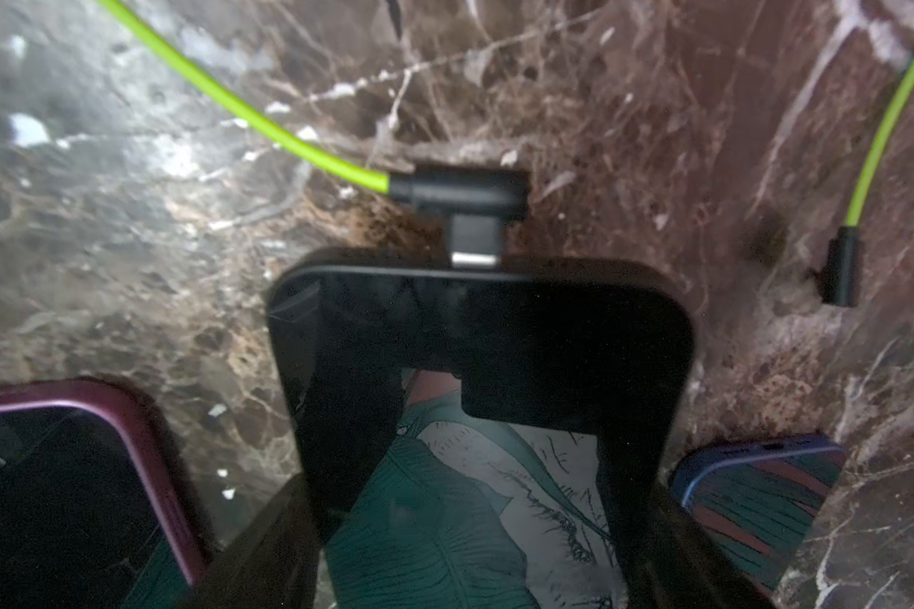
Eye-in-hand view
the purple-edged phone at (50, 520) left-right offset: Left by 106 mm
